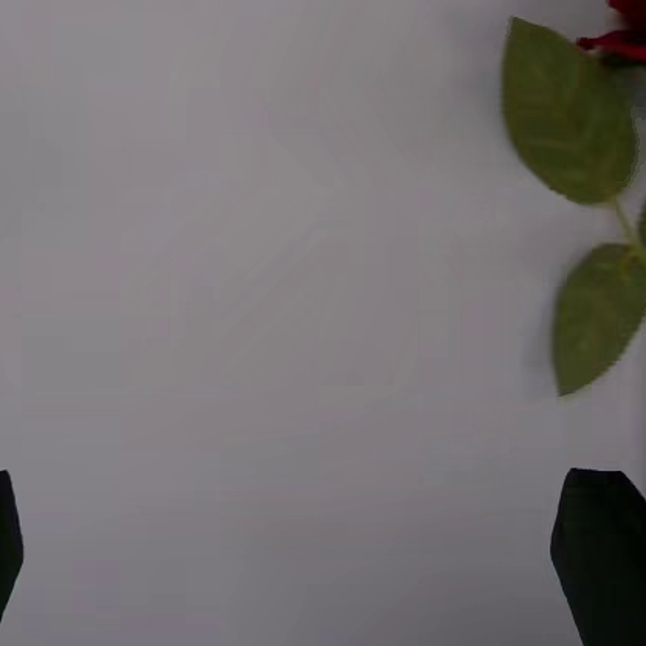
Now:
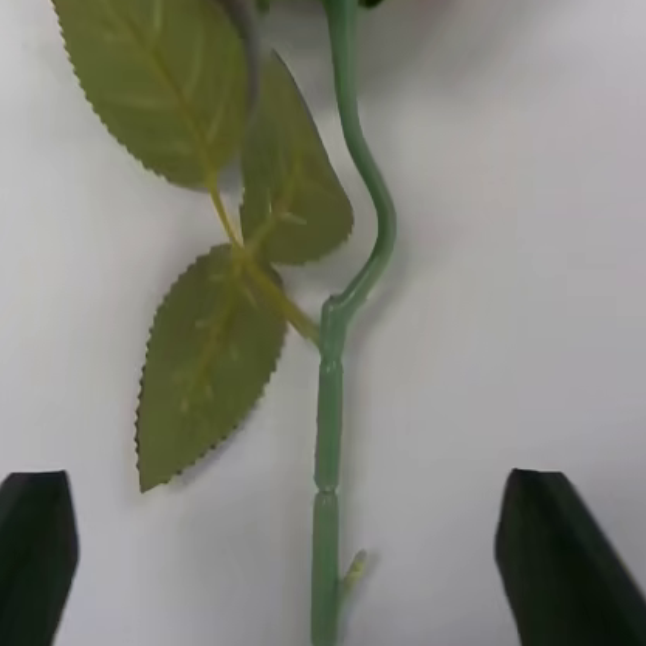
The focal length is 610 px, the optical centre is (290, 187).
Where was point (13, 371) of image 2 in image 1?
[237, 489]
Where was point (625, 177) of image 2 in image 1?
out of view
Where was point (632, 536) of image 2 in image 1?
out of view
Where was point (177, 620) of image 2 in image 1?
out of view
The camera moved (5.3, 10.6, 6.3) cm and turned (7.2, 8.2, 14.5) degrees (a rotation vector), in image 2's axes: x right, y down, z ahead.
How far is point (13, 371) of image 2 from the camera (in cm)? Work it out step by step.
Same point in image 1: (237, 489)
Lens distortion: small
Corrected for the turn = (237, 489) rotated by (-7.2, -8.2, -14.5) degrees = (236, 612)
Disparity in y = 612 - 371 = 241 px
Pixels from centre = 612 - 187 = 425 px
Depth = (focal length * move down - pixels from centre * move ahead) / disparity = (610 * 10.6 - 425 * 6.3) / 241 = (6466 - 2677.5) / 241 = 3788.5 / 241 = 15.7 cm
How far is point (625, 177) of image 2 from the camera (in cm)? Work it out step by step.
Same point in image 1: out of view, so can't triangulate
Depth by eye ≈ 16.3 cm
